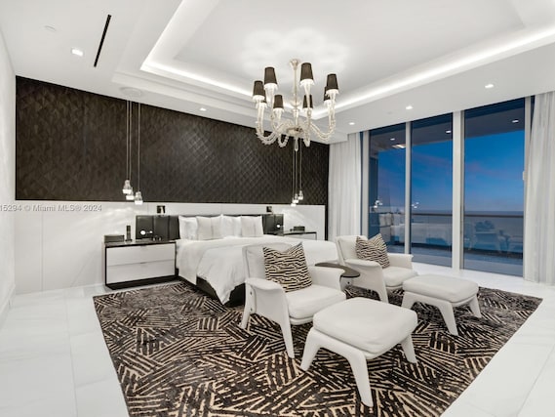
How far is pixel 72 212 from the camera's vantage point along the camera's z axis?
4.50 meters

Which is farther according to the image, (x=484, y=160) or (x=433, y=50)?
(x=484, y=160)

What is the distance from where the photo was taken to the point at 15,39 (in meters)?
3.18

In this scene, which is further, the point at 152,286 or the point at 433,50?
the point at 152,286

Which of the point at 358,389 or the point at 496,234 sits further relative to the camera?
the point at 496,234

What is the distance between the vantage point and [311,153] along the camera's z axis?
7.70 meters

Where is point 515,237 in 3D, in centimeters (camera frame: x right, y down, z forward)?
(491, 60, 610)

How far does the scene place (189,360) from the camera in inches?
95.1

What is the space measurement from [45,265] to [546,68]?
7026 mm

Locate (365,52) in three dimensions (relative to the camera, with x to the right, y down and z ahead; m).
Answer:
(1.14, -2.01, 3.90)

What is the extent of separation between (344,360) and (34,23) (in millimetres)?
4061

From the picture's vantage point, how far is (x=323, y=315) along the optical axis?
2209 mm

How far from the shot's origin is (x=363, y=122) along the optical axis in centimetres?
629

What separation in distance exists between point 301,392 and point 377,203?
234 inches

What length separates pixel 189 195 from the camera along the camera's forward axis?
5628mm

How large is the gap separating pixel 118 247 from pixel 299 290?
9.41ft

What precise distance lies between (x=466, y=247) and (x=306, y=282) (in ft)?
14.4

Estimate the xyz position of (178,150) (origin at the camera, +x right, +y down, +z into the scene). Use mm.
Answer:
(-1766, -1026, 5509)

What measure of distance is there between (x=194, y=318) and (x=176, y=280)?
1782mm

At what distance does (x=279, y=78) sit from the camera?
4.74 m

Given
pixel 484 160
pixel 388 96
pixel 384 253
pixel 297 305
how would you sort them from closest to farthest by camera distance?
1. pixel 297 305
2. pixel 384 253
3. pixel 388 96
4. pixel 484 160

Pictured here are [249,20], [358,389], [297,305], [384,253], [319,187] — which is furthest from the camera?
[319,187]

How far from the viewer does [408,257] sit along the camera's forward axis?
400 centimetres
